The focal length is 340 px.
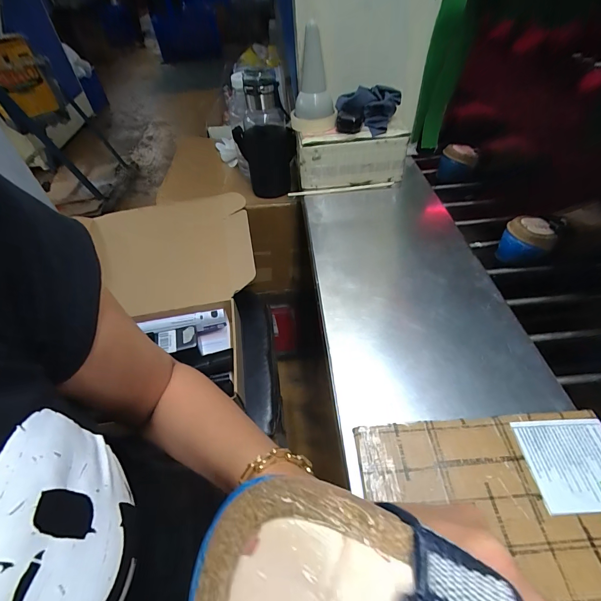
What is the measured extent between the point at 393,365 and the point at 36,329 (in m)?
0.326

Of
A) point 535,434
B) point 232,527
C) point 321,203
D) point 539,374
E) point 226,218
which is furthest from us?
point 226,218

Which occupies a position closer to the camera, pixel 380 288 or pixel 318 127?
pixel 380 288

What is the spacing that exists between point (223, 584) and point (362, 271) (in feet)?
1.401

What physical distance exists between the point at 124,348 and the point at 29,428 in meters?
0.089

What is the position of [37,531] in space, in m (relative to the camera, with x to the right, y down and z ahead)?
(-0.112, 0.098, 0.143)

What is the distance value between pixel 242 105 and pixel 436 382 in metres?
0.671

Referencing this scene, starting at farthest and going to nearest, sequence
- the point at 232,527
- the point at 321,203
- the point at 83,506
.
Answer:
the point at 321,203
the point at 83,506
the point at 232,527

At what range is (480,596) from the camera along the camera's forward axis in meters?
0.091

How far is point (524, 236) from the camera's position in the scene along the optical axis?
0.501 m

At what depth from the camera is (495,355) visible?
38.4 centimetres

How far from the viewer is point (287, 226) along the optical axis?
31.93 inches

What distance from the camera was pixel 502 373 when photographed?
36.9 cm

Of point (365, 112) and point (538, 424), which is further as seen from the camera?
point (365, 112)

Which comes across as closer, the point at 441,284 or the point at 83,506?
the point at 83,506

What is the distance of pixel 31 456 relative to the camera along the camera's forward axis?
0.479 feet

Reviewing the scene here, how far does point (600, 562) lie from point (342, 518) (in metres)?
0.292

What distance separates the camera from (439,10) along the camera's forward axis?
0.590 m

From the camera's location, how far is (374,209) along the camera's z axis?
26.21 inches

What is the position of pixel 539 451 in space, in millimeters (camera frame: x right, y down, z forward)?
(216, 137, 306)

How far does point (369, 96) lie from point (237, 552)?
68.5 cm

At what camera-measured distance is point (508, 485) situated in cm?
28.9

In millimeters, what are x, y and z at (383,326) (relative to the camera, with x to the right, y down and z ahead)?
(103, 32, 418)
